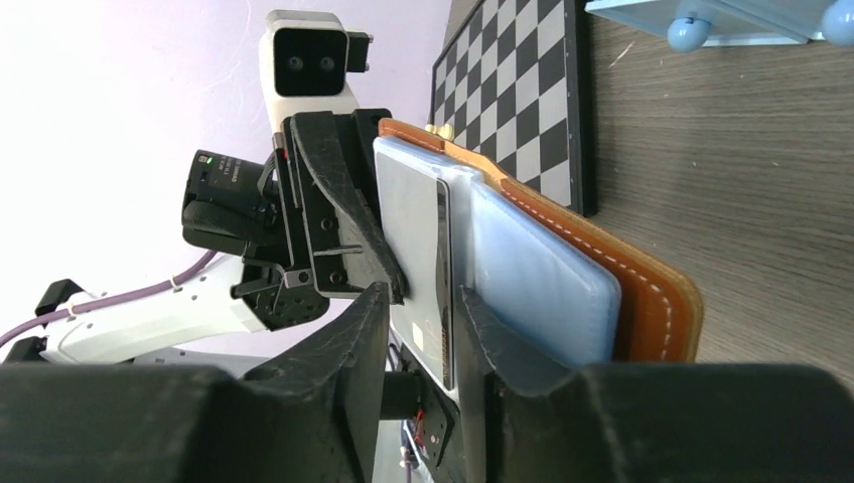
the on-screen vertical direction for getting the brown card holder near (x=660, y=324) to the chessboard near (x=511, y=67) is up
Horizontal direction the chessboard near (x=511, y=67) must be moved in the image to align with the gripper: left.
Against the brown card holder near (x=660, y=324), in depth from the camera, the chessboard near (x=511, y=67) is farther.
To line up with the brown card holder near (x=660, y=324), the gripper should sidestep right.
